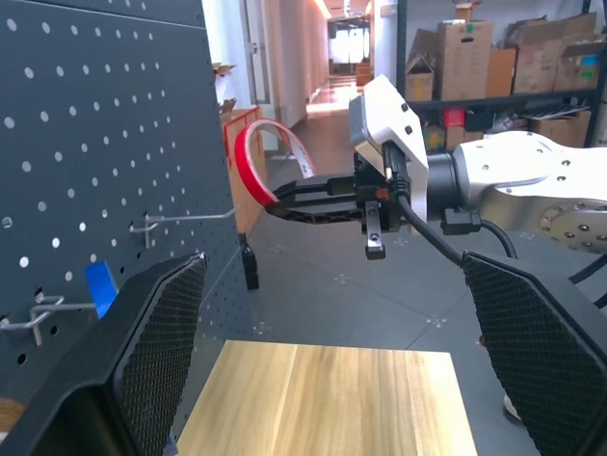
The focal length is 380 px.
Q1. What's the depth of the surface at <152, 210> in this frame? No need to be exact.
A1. 350 mm

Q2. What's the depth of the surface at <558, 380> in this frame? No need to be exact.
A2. 67 mm

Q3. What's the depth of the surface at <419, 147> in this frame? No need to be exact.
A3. 220 mm

